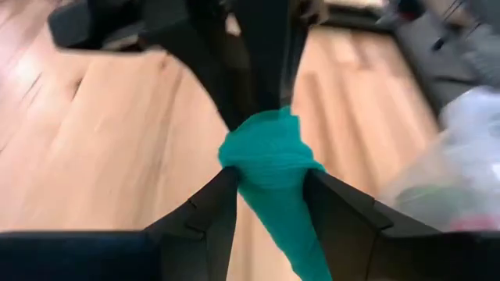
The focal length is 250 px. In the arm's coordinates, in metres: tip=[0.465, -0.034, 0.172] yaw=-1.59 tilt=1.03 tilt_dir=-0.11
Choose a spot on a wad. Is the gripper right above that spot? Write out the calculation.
Wad: pixel (269, 198)
Spot straight below the gripper: (272, 181)
Error right in the image ≈ -0.002 m
Error up in the image ≈ -0.008 m
Image right, in the arm's axes = (cos(yaw), sin(yaw)) = (cos(-1.59), sin(-1.59)) = (-0.019, -1.000)
Image up, in the arm's axes = (-sin(yaw), cos(yaw)) = (1.000, -0.019)
Move = error right × image right + error up × image up = -0.002 × (-0.019, -1.000) + (-0.008) × (1.000, -0.019) = (-0.008, 0.002) m
Target = tip + move = (0.465, -0.034) + (-0.008, 0.002) = (0.457, -0.032) m
Distance to move = √((-0.008)² + 0.002²) = 0.008 m
Lined up (within 0.02 m)? 0.008 < 0.02, so yes
